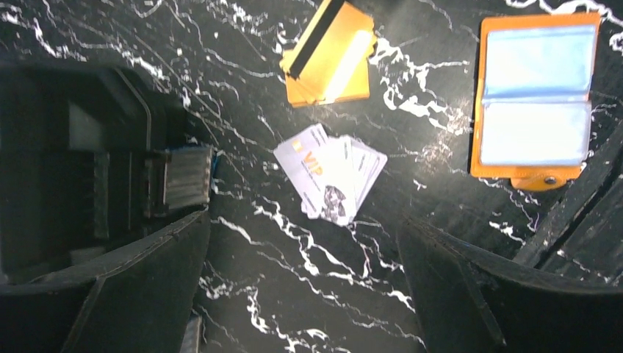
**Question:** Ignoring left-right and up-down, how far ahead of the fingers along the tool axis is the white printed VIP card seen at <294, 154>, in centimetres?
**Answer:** Looking down the gripper's axis, the fingertips are behind the white printed VIP card seen at <294, 154> by 16.0 centimetres.

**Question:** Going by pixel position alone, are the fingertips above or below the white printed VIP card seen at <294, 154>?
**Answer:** The fingertips appear below the white printed VIP card seen at <294, 154> in the photo.

